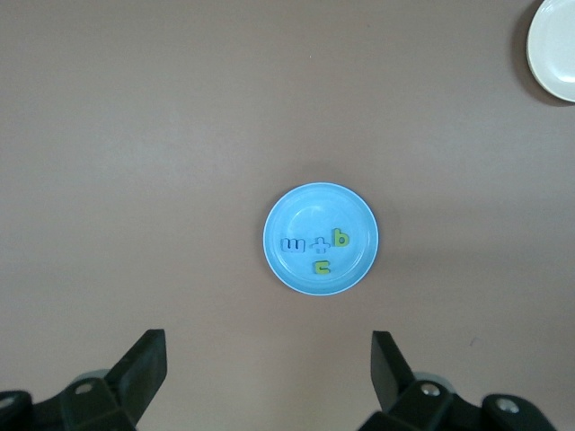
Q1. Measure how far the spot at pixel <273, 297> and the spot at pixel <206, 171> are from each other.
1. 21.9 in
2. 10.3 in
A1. 2. 10.3 in

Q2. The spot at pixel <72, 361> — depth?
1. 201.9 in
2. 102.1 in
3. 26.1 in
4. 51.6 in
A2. 3. 26.1 in

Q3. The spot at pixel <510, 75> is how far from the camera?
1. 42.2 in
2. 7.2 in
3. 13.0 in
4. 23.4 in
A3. 4. 23.4 in

